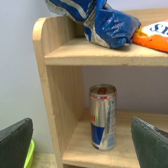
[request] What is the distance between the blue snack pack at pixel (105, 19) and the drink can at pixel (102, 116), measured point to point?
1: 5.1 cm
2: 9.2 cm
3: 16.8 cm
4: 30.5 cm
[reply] 3
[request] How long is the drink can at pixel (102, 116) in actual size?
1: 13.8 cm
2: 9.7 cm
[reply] 1
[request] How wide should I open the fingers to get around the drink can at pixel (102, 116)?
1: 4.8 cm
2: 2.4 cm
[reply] 1
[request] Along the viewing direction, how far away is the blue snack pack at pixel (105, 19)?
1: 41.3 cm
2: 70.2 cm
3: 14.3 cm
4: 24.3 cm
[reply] 4
